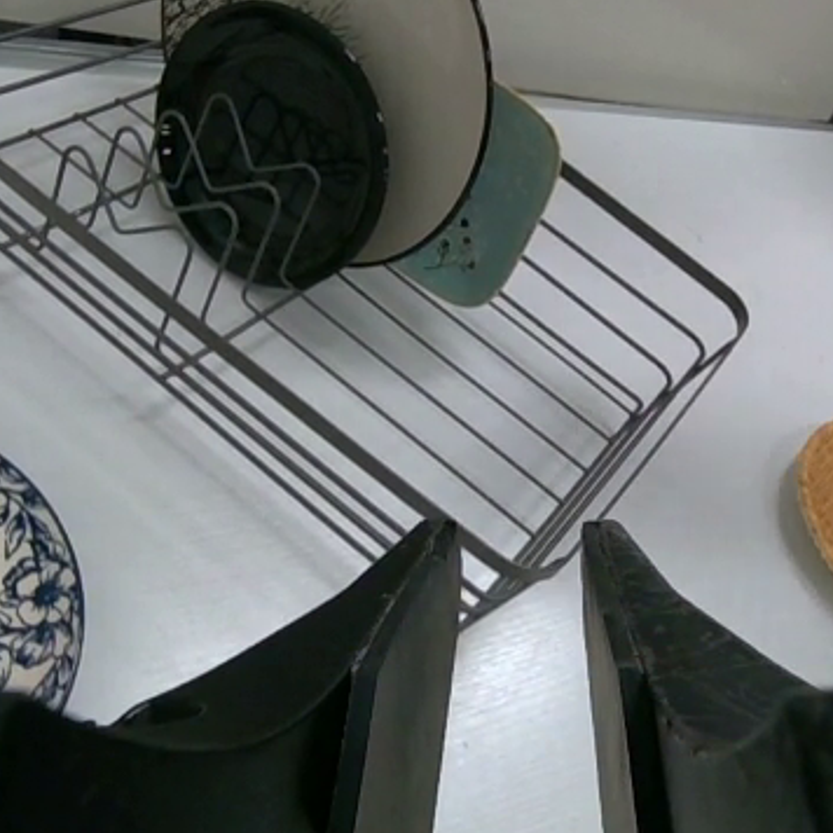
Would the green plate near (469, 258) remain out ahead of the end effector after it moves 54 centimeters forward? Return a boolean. false
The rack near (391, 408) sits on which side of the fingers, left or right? left
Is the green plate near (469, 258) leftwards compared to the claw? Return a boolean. true
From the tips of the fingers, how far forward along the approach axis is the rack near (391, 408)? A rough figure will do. The rack near (391, 408): 25 centimeters.
